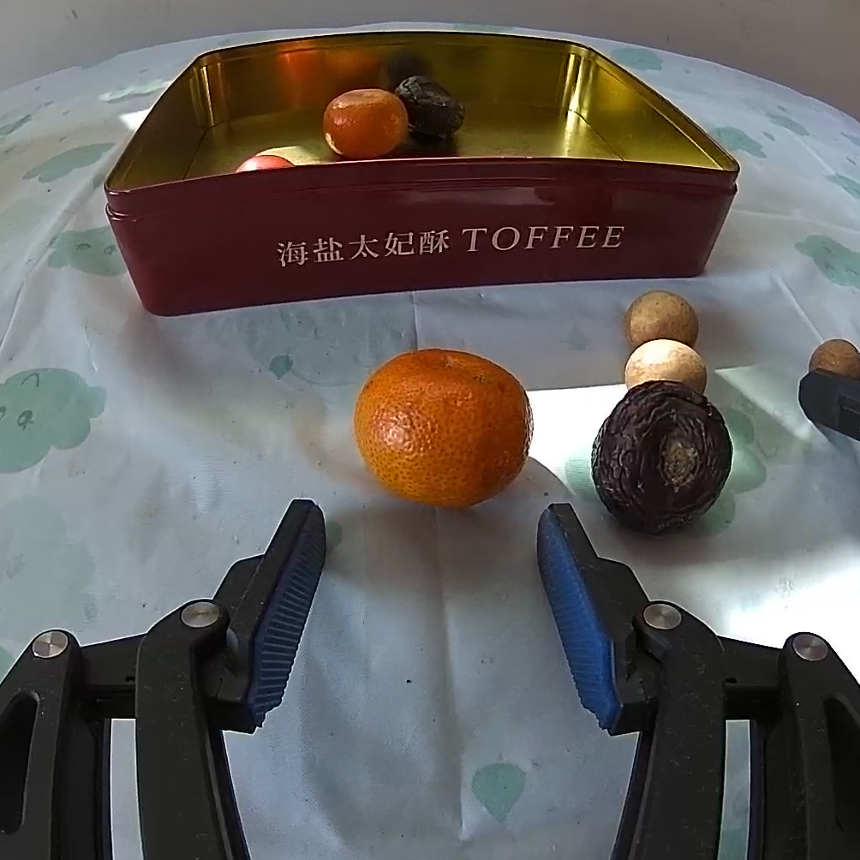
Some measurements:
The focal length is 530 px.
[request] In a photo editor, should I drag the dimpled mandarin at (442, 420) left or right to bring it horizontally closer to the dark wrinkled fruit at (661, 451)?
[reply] right
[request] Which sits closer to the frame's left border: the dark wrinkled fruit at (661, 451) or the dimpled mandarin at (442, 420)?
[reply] the dimpled mandarin
